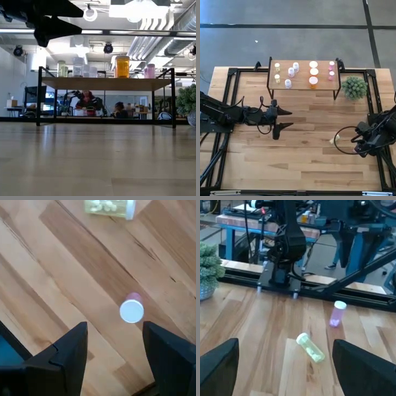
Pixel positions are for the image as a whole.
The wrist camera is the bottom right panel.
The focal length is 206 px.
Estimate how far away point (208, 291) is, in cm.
50.9
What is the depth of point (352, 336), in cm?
47.8
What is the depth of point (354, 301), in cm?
59.8
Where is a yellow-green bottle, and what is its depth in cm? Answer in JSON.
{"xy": [311, 348], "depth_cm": 41.0}
